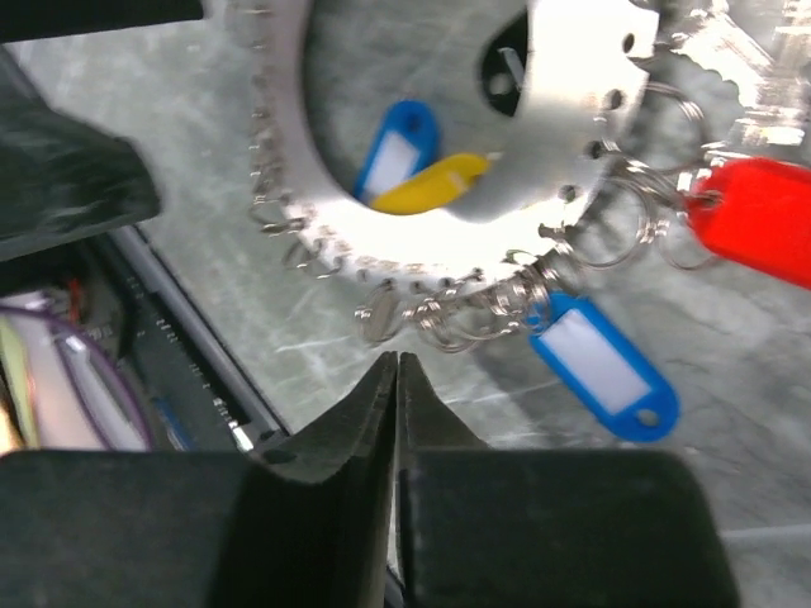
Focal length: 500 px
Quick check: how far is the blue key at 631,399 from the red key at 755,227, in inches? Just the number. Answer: 2.1
